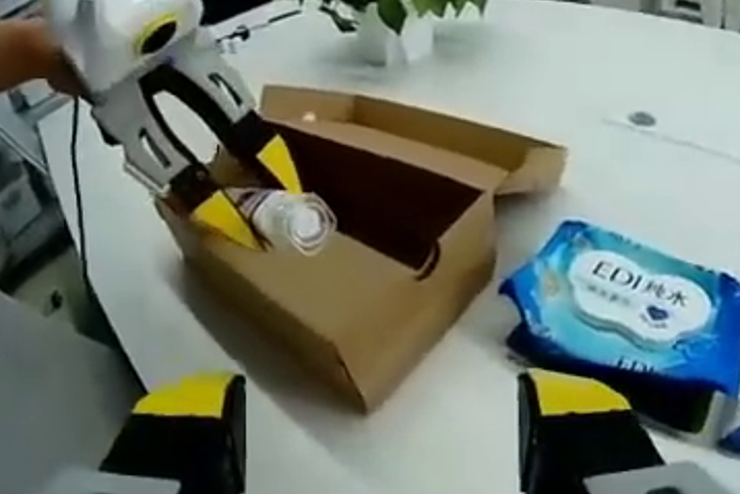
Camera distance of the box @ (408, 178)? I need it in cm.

Approximately 34.7 centimeters

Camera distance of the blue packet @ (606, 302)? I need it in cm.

Approximately 25.1 centimeters

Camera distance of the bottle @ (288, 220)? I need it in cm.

Approximately 22.1 centimeters

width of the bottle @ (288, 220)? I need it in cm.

Approximately 3.2 centimeters

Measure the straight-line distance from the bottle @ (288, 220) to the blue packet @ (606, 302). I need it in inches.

Approximately 8.1 inches

